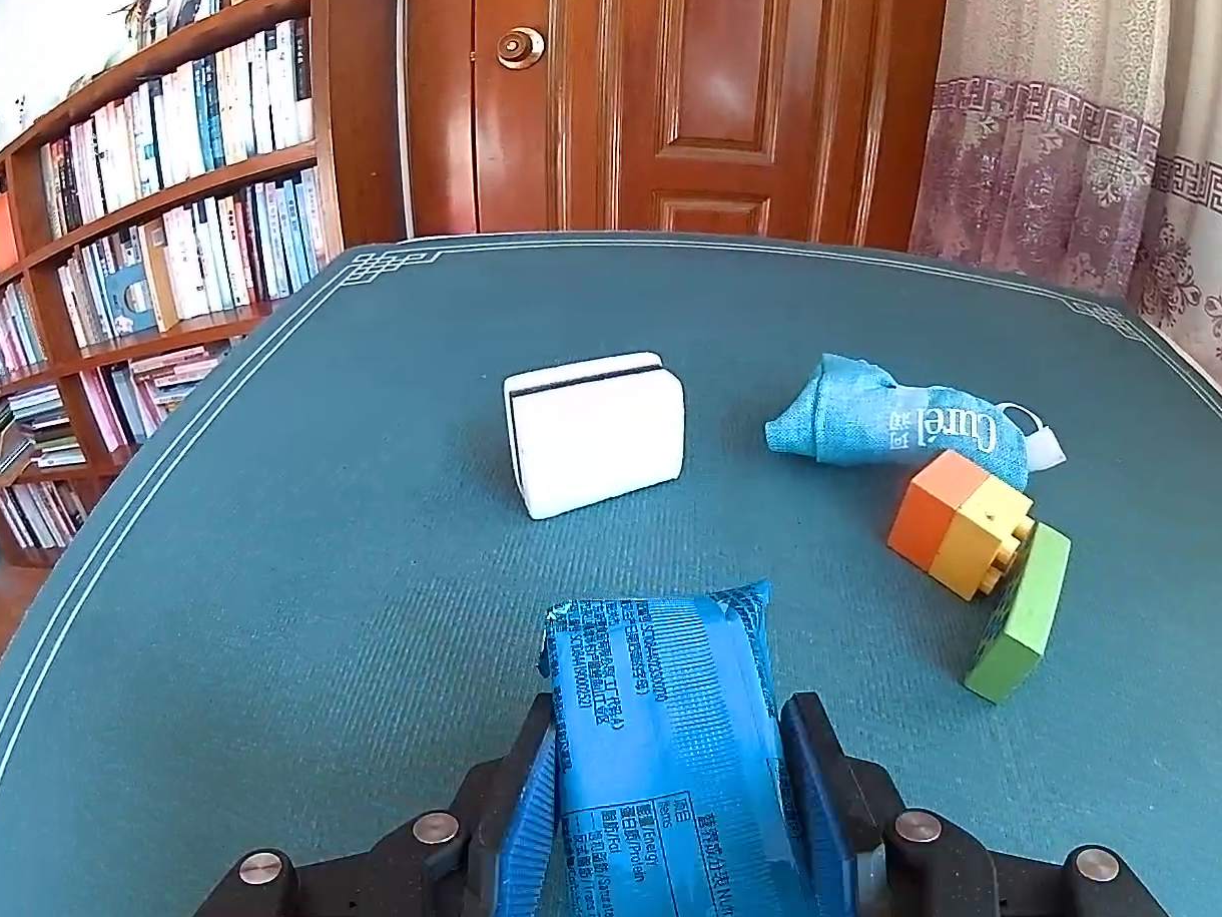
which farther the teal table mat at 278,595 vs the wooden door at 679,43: wooden door
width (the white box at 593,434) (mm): 63
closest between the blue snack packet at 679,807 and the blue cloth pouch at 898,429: blue snack packet
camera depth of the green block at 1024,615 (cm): 16
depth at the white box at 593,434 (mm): 205
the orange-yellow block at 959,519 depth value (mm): 188
